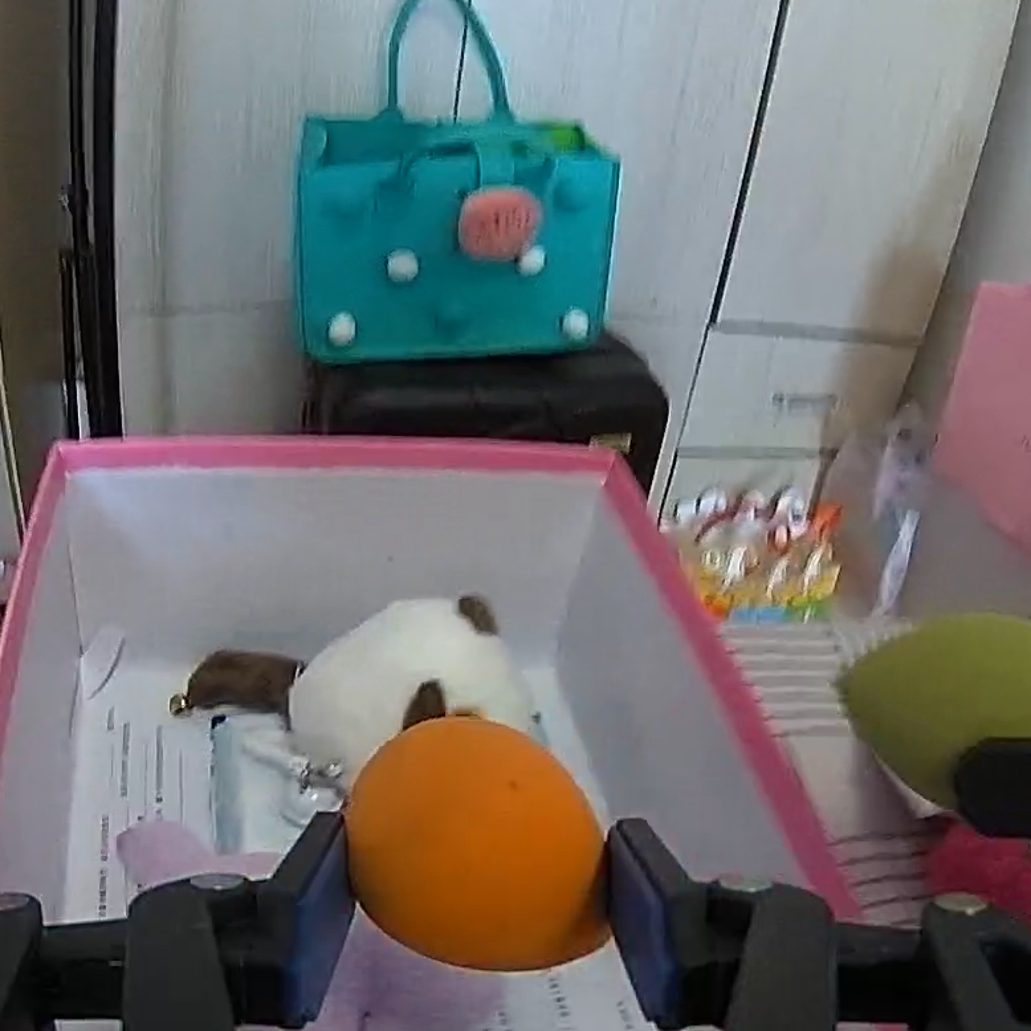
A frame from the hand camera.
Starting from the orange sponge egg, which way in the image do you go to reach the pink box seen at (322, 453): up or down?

Up

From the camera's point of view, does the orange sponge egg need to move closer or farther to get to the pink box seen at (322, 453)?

Farther

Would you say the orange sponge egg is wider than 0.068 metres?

No

